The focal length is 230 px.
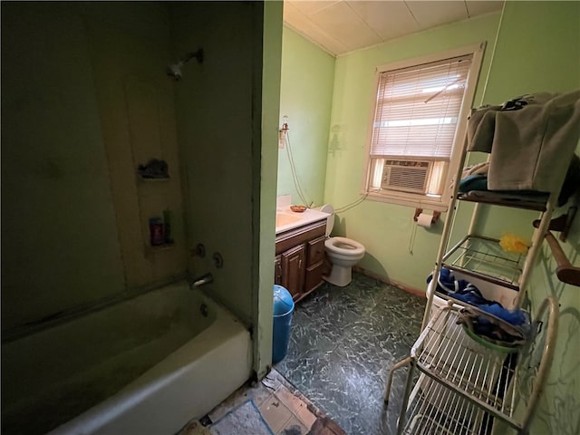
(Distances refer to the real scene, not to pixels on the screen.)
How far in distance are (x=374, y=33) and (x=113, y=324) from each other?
2.94 meters

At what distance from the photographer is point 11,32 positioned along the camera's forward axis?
3.08ft

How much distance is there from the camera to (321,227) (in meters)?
2.20

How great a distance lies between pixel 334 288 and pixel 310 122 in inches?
68.4

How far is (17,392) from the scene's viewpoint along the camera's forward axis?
1.12 metres

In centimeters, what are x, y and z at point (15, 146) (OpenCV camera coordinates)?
(-120, -31, 101)

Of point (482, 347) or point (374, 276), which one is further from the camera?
point (374, 276)

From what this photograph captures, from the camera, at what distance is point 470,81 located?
6.01ft

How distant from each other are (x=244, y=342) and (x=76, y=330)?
3.04 feet

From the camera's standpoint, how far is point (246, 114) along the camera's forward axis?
1.00m

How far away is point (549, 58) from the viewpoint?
127 cm

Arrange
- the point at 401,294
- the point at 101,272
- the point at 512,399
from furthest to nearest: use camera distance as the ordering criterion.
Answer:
the point at 401,294 > the point at 101,272 > the point at 512,399

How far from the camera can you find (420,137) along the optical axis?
2.15 m

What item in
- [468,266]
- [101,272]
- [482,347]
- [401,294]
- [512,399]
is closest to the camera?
[512,399]

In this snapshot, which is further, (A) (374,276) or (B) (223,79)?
(A) (374,276)

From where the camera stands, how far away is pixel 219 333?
1222mm

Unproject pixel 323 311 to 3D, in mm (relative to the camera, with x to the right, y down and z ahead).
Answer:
(300, 829, 2043)

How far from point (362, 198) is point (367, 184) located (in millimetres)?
169

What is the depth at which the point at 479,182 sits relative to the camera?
1070 millimetres

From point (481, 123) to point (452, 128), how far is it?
125cm

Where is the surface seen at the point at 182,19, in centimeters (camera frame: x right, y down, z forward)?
(-57, -105, 122)

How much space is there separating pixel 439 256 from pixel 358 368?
34.9 inches

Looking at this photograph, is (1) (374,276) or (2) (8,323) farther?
(1) (374,276)
